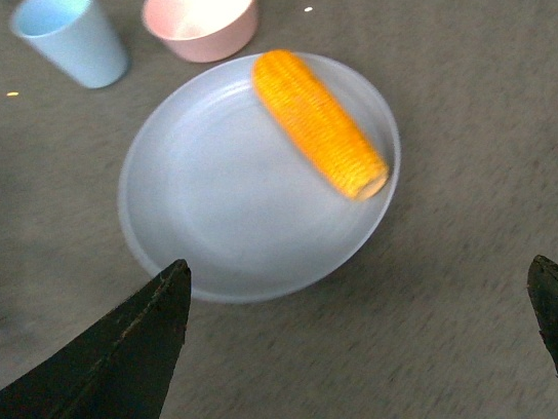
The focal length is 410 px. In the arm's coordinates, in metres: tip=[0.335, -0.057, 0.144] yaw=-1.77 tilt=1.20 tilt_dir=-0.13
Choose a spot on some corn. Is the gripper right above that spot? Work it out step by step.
Corn: pixel (295, 98)
Where the gripper would land: (383, 405)
Gap right in the image: about -0.051 m
Gap up in the image: about 0.201 m
Image right, in the arm's axes = (cos(yaw), sin(yaw)) = (cos(-1.77), sin(-1.77)) = (-0.198, -0.980)
Image up, in the arm's axes = (-sin(yaw), cos(yaw)) = (0.980, -0.198)
Move = gap right * image right + gap up * image up = -0.051 * (-0.198, -0.980) + 0.201 * (0.980, -0.198) = (0.207, 0.010) m
Goal = tip + move = (0.335, -0.057) + (0.207, 0.010) = (0.542, -0.047) m
Length of the move = sqrt(0.207^2 + 0.010^2) = 0.207 m
Lined up (within 0.02 m)? 0.207 >= 0.02, so no
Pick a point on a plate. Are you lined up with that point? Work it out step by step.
Plate: pixel (220, 193)
Where the gripper would land: (383, 405)
Gap right in the image: about -0.123 m
Gap up in the image: about 0.153 m
Image right, in the arm's axes = (cos(yaw), sin(yaw)) = (cos(-1.77), sin(-1.77)) = (-0.198, -0.980)
Image up, in the arm's axes = (-sin(yaw), cos(yaw)) = (0.980, -0.198)
Move = gap right * image right + gap up * image up = -0.123 * (-0.198, -0.980) + 0.153 * (0.980, -0.198) = (0.174, 0.090) m
Goal = tip + move = (0.335, -0.057) + (0.174, 0.090) = (0.509, 0.033) m
Length of the move = sqrt(0.174^2 + 0.090^2) = 0.196 m
Lined up (within 0.02 m)? 0.196 >= 0.02, so no
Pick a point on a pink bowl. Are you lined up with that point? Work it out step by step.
Pink bowl: pixel (202, 10)
Where the gripper would land: (383, 405)
Gap right in the image: about -0.173 m
Gap up in the image: about 0.385 m
Image right, in the arm's axes = (cos(yaw), sin(yaw)) = (cos(-1.77), sin(-1.77)) = (-0.198, -0.980)
Image up, in the arm's axes = (-sin(yaw), cos(yaw)) = (0.980, -0.198)
Move = gap right * image right + gap up * image up = -0.173 * (-0.198, -0.980) + 0.385 * (0.980, -0.198) = (0.412, 0.093) m
Goal = tip + move = (0.335, -0.057) + (0.412, 0.093) = (0.747, 0.036) m
Length of the move = sqrt(0.412^2 + 0.093^2) = 0.422 m
Lined up (within 0.02 m)? 0.422 >= 0.02, so no
